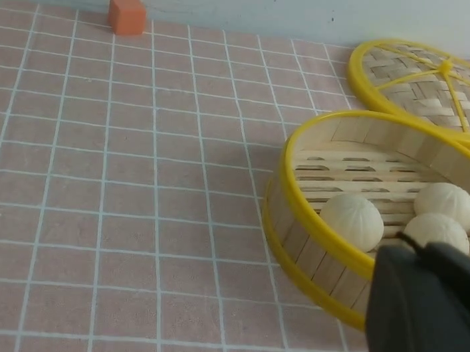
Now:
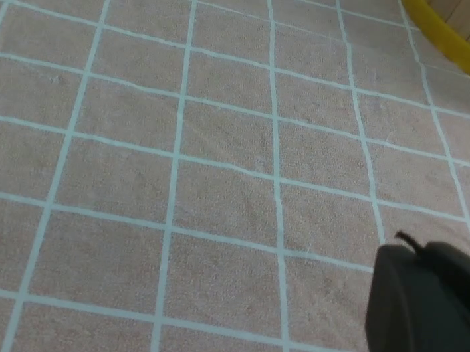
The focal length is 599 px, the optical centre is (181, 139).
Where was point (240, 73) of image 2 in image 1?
out of view
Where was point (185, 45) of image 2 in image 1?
[88, 336]
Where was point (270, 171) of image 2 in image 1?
out of view
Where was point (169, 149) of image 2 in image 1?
out of view
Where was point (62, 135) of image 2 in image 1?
out of view
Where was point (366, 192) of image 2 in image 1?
out of view
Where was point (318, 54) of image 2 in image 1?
[196, 316]
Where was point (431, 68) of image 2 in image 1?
[288, 305]
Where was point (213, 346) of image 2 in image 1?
out of view
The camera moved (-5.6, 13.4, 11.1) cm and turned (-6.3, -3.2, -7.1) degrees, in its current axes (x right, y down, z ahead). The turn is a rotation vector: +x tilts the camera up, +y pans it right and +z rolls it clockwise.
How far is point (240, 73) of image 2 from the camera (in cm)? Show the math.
Same point in image 1: out of view, so can't triangulate
Depth by eye ≈ 31.9 cm
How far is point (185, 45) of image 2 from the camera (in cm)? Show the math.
Same point in image 1: (88, 336)
Lens distortion: small
Without the rotation = (88, 336) rotated by (6.3, 3.2, 7.1) degrees = (105, 254)
Shift in y = 254 - 45 = 209 px
Pixels from centre = 254 - 139 = 115 px
Depth = (focal length * move down - pixels from centre * move ahead) / shift = (599 * 13.4 - 115 * 11.1) / 209 = (8026.6 - 1276.5) / 209 = 6750.1 / 209 = 32.3 cm
